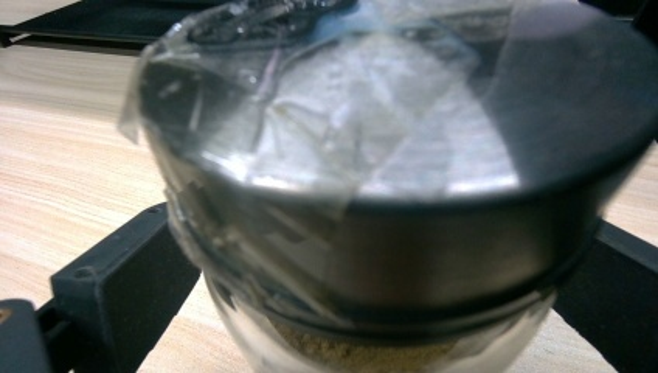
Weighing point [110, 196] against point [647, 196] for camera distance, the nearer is point [647, 196].
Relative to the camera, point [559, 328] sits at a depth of 12.4 centimetres.
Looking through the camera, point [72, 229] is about 17.6 centimetres away.
